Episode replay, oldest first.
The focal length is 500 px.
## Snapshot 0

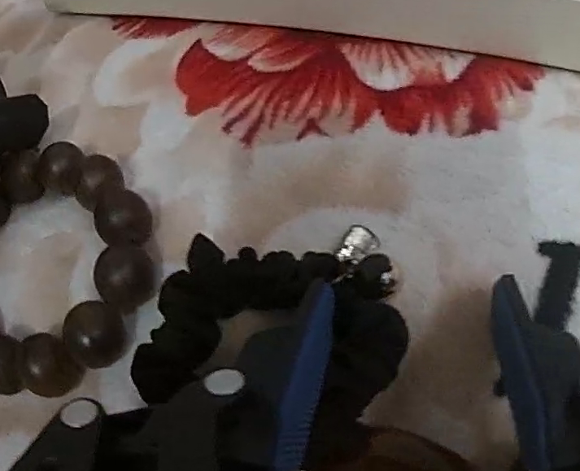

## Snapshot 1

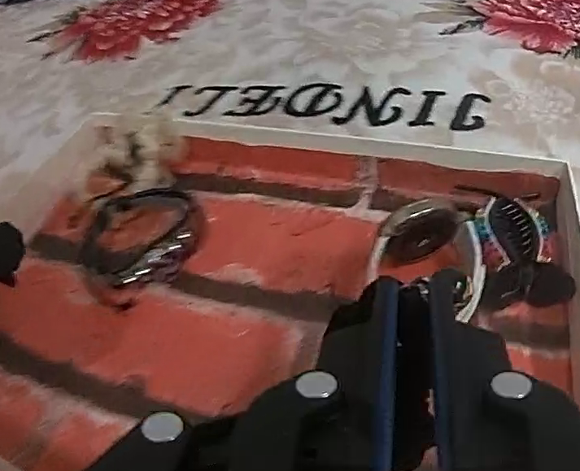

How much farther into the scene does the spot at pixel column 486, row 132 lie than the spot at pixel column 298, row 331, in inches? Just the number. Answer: 3.7
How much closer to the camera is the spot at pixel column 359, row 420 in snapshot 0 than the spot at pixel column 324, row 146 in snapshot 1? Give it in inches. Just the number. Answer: 7.4
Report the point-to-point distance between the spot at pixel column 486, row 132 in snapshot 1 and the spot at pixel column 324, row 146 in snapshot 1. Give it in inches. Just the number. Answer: 4.9
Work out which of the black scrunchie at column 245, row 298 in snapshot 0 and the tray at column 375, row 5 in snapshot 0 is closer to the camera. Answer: black scrunchie
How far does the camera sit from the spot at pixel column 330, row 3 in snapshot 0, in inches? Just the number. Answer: 6.8
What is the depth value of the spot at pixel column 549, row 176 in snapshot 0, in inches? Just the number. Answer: 5.5
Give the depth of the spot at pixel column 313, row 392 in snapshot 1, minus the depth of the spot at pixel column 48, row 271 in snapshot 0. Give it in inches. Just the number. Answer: -3.2
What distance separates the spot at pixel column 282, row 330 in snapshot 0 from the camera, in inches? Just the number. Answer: 3.9
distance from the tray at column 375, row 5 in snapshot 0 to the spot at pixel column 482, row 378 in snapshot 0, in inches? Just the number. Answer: 5.1
